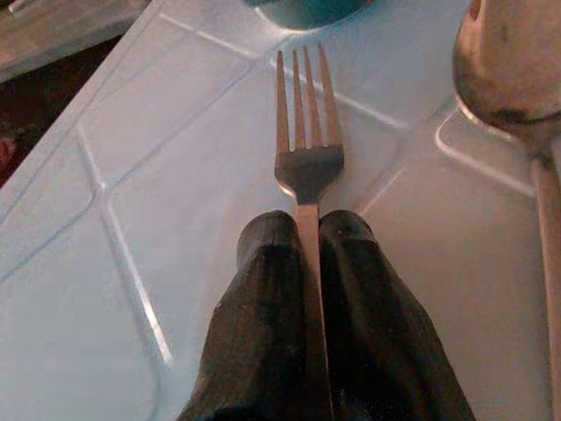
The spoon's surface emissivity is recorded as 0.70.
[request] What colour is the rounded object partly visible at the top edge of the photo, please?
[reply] Teal green
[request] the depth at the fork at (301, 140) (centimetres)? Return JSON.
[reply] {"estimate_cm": 12.9}
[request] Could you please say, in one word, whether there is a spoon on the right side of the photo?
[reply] Yes
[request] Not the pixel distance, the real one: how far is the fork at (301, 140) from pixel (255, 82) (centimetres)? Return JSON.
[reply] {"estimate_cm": 5.6}
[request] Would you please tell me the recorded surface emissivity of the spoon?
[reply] 0.70
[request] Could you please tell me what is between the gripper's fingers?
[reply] A metal fork
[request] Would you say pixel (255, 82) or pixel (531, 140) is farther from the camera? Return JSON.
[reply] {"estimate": "pixel (255, 82)"}
